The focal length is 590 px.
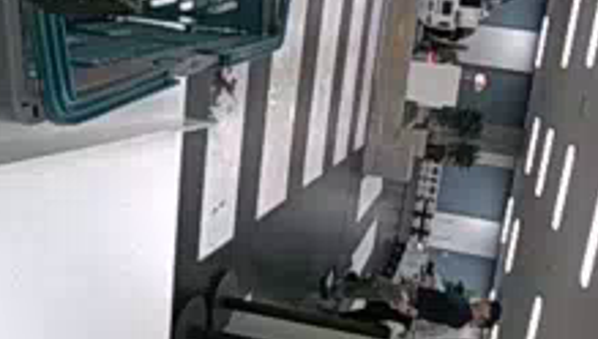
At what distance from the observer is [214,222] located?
2.852 m

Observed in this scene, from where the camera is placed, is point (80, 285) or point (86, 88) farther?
point (80, 285)

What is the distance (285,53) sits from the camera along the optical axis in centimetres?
341.8

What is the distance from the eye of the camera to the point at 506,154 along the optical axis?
41.905 ft

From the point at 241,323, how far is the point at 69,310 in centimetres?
278.1

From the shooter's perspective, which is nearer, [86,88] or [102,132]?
[86,88]

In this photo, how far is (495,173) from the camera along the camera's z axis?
12.887 meters

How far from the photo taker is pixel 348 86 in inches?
204.64

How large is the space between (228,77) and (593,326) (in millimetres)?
4693

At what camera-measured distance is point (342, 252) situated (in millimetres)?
6383

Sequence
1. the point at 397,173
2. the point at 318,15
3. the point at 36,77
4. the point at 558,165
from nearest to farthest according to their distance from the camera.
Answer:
the point at 36,77 < the point at 318,15 < the point at 397,173 < the point at 558,165

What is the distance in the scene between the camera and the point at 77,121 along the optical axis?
10.10 inches

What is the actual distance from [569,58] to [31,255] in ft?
34.183

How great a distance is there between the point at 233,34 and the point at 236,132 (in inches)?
95.39

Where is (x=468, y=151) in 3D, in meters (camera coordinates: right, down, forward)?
(3.809, -0.400, 13.005)

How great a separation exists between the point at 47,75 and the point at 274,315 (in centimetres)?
282.2

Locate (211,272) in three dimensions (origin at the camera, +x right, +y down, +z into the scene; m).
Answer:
(-0.417, 0.500, 2.930)

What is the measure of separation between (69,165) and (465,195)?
13.252 m

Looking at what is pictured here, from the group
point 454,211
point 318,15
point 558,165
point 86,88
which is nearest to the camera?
point 86,88

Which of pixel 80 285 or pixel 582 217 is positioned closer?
pixel 80 285

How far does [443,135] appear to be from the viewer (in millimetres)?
13147

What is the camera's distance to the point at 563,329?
6.731 metres

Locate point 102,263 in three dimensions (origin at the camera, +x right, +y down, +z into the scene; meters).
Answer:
(-0.191, 0.093, 0.601)
